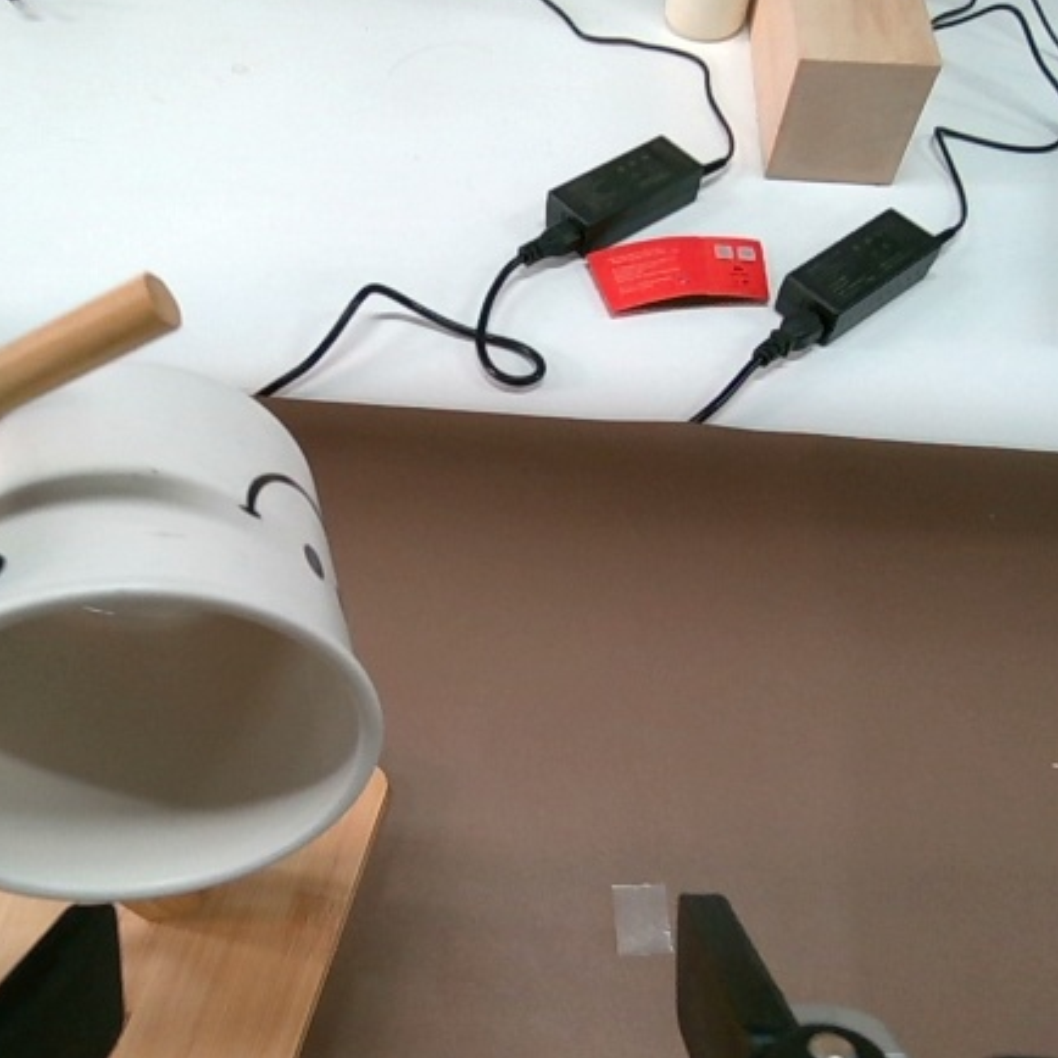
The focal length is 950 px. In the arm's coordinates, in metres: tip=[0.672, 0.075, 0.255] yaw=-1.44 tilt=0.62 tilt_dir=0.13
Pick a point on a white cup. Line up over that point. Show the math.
White cup: pixel (140, 717)
Spot straight below the gripper: (447, 1036)
Error right in the image ≈ -0.069 m
Error up in the image ≈ 0.058 m
Image right, in the arm's axes = (cos(yaw), sin(yaw)) = (cos(-1.44), sin(-1.44)) = (0.130, -0.991)
Image up, in the arm's axes = (-sin(yaw), cos(yaw)) = (0.991, 0.130)
Move = error right · image right + error up · image up = -0.069 · (0.130, -0.991) + 0.058 · (0.991, 0.130) = (0.049, 0.076) m
Target = tip + move = (0.672, 0.075) + (0.049, 0.076) = (0.721, 0.151) m
Distance to move = √(0.049² + 0.076²) = 0.090 m
Lined up already (within 0.02 m)? 0.090 ≥ 0.02, so no
